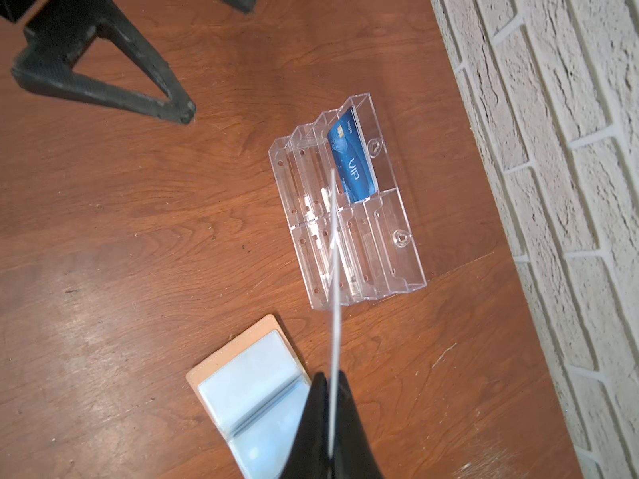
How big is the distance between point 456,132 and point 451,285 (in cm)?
23.1

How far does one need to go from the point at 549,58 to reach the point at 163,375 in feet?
1.807

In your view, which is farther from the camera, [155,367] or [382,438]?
[382,438]

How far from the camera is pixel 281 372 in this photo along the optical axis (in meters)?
0.306

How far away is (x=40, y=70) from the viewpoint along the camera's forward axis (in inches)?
5.58

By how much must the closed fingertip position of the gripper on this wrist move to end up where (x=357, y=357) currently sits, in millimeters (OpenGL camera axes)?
(45, -93, -252)

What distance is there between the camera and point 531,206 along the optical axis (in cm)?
37.8

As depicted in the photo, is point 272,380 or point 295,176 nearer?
point 272,380

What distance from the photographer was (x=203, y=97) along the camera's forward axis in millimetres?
333

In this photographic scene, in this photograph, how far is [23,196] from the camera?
11.02 inches

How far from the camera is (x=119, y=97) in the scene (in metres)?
0.163

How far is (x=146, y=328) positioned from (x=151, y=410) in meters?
0.078

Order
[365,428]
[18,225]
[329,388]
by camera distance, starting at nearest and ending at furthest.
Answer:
1. [329,388]
2. [18,225]
3. [365,428]

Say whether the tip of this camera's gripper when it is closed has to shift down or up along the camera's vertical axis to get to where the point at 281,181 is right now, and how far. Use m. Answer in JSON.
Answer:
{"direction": "up", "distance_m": 0.119}

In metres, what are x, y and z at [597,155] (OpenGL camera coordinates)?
(0.319, 0.089, -0.293)

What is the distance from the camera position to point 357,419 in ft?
0.245

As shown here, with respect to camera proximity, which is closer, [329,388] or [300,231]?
[329,388]

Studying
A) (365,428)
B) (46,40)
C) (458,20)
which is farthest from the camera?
(458,20)

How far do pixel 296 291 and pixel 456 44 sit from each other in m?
0.423

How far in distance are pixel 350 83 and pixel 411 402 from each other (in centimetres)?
42.6

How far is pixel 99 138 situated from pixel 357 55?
345 mm

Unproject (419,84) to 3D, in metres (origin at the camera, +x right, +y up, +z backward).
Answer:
(0.160, 0.230, -0.417)

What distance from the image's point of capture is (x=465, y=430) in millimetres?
380

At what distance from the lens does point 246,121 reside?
344 mm

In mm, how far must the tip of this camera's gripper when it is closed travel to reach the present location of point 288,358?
234

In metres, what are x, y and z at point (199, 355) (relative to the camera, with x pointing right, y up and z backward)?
(-0.131, -0.119, -0.304)

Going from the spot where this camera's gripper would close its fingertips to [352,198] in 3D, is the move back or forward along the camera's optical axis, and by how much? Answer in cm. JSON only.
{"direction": "forward", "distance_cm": 22.1}
